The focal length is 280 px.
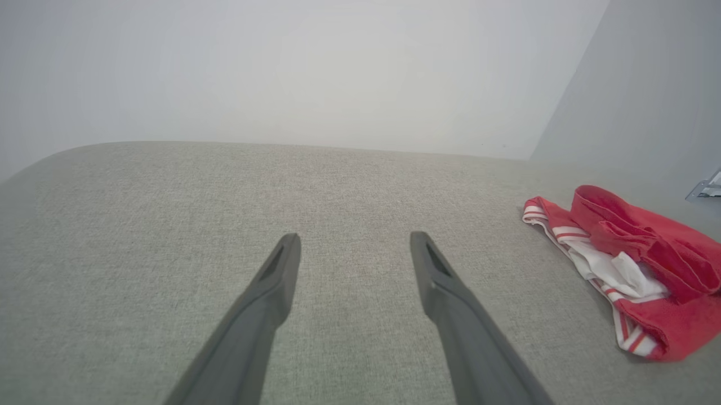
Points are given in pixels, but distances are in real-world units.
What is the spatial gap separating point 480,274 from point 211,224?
24.5cm

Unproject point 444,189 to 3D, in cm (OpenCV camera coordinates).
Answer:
(10.9, -0.4, 34.0)

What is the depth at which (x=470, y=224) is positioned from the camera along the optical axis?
0.290 m

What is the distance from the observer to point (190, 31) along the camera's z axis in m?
0.476

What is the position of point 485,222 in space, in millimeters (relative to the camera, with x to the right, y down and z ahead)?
(139, 32, 295)

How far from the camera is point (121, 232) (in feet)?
0.783

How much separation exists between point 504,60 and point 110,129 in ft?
2.750

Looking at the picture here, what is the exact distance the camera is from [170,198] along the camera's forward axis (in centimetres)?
28.3

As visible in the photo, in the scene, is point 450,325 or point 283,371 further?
point 283,371

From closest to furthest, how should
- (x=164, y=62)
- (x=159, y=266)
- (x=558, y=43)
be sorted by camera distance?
(x=159, y=266) < (x=164, y=62) < (x=558, y=43)

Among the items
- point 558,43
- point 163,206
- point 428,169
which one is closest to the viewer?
point 163,206

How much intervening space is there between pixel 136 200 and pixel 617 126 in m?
0.994

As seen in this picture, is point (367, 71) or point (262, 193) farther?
point (367, 71)

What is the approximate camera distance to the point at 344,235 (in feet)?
0.840

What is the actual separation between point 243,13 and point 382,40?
0.258m

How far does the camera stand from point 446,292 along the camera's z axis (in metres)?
0.074

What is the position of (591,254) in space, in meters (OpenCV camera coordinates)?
(0.219, 0.058, 0.248)

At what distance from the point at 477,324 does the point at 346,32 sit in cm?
57.2

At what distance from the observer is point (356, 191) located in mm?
318

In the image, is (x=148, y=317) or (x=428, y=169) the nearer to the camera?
(x=148, y=317)

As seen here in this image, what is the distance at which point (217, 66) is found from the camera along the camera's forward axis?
1.682ft

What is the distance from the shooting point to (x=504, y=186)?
1.199ft

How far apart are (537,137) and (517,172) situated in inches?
16.43
